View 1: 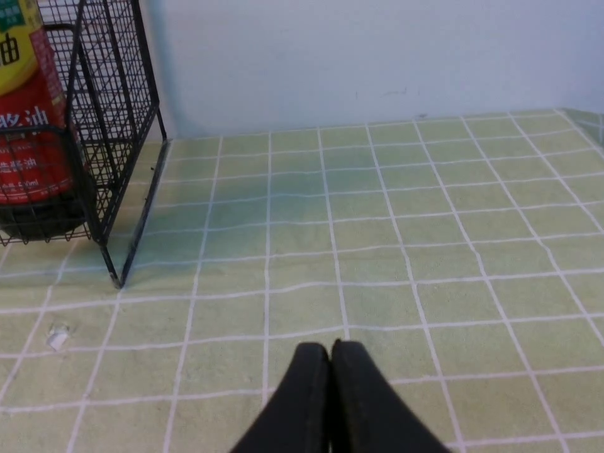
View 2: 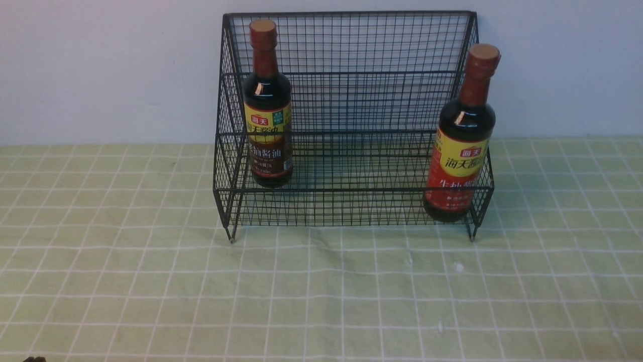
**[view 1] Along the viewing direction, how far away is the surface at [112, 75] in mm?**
474

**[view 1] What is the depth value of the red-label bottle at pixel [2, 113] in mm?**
315

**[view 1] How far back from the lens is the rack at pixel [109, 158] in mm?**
415

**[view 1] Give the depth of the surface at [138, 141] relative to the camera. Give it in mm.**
481

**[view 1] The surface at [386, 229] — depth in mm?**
433

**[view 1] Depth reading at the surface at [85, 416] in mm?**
307

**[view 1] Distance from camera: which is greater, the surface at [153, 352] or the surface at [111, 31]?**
surface at [111, 31]

